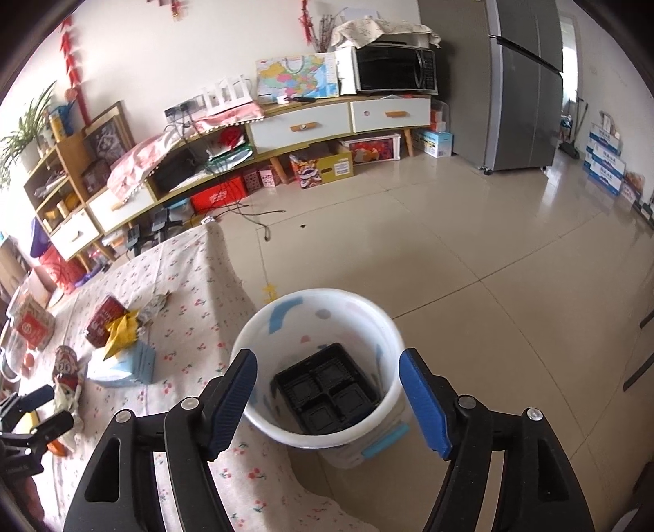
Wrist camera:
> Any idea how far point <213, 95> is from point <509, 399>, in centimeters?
approximately 164.8cm
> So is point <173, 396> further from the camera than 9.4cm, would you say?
yep
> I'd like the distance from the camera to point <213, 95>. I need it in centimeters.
approximately 89.3cm
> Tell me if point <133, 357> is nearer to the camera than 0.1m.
nope
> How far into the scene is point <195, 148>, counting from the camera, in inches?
approximately 39.8in
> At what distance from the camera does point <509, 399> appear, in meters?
approximately 0.434m
